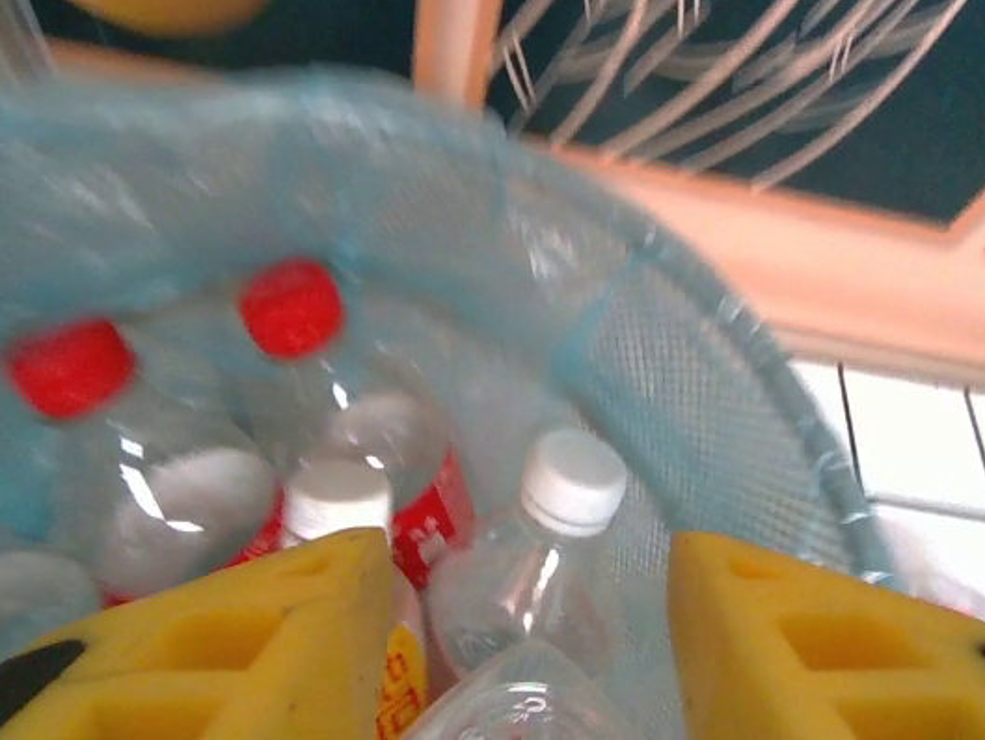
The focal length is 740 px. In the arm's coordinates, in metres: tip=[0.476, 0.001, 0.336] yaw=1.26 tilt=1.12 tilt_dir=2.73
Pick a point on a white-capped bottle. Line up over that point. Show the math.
White-capped bottle: pixel (332, 496)
Going straight down, the gripper lands at: (424, 717)
Gap right in the image ≈ -0.034 m
Gap up in the image ≈ 0.053 m
Image right, in the arm's axes = (cos(yaw), sin(yaw)) = (cos(1.26), sin(1.26)) = (0.306, 0.952)
Image up, in the arm's axes = (-sin(yaw), cos(yaw)) = (-0.952, 0.306)
Move = gap right · image right + gap up · image up = -0.034 · (0.306, 0.952) + 0.053 · (-0.952, 0.306) = (-0.061, -0.016) m
New position = tip + move = (0.476, 0.001) + (-0.061, -0.016) = (0.415, -0.015) m
Length of the move = √((-0.061)² + (-0.016)²) = 0.063 m
Lined up before the move (within 0.02 m)? 0.063 ≥ 0.02, so no
